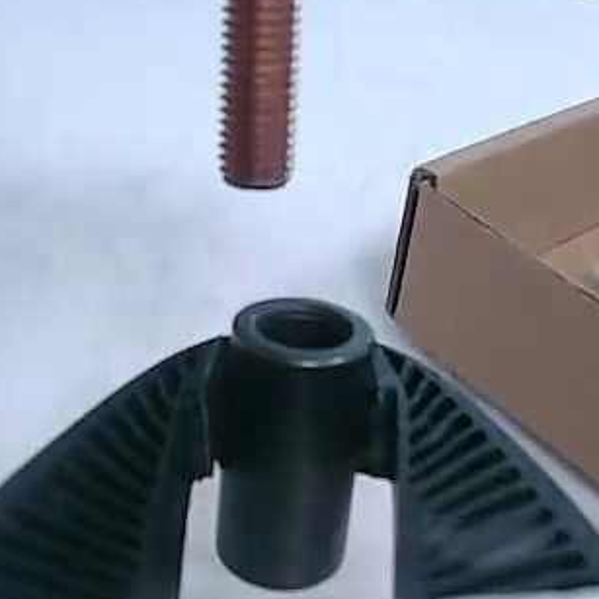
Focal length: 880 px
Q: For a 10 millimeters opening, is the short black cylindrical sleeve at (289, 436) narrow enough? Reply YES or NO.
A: NO
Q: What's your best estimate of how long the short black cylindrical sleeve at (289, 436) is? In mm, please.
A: 39 millimeters
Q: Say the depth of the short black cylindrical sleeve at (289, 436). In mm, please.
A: 114 millimeters
